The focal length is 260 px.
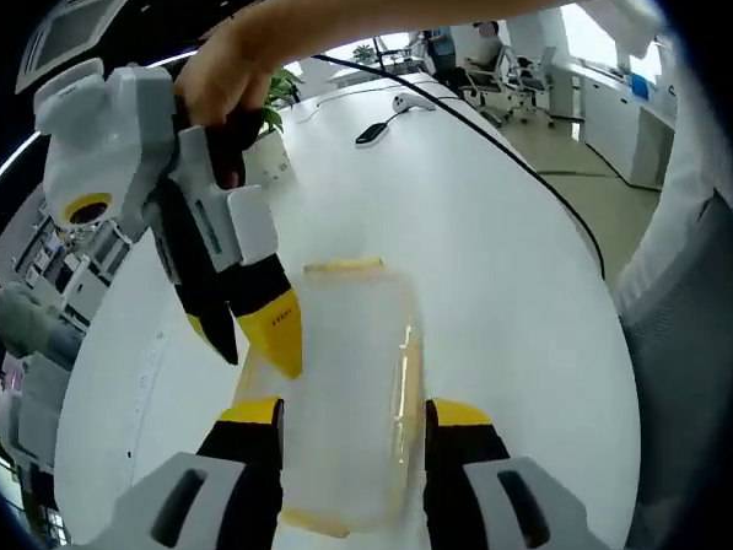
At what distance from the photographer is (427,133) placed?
49.5 cm

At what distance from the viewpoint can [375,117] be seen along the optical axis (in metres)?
0.662

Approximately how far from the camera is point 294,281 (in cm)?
30.8

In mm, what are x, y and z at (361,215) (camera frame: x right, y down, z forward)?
(-7, -83, 355)

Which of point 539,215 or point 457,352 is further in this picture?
point 539,215

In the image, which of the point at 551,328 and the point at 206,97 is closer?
the point at 206,97

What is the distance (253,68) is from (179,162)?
2.81 inches

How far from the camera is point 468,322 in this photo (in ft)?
0.708

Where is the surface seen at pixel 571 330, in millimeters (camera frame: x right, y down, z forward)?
(186, 48, 176)

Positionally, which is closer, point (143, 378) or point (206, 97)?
point (206, 97)

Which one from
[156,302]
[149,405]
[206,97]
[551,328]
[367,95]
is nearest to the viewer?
[206,97]

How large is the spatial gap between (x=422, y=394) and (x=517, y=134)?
2.841m

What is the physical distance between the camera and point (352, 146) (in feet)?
1.761

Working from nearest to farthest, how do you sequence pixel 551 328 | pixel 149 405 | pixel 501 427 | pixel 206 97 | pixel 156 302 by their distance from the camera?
1. pixel 206 97
2. pixel 501 427
3. pixel 551 328
4. pixel 149 405
5. pixel 156 302

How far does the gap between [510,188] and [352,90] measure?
1248 mm

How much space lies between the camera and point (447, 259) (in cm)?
26.6

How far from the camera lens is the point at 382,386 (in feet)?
0.659

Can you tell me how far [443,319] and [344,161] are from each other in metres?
0.398

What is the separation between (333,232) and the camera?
0.348 meters

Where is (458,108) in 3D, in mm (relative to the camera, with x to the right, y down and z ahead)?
(258, -457, 576)

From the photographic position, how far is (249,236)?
0.310 feet

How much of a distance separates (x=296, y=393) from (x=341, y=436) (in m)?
0.060

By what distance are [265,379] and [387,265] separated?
175mm
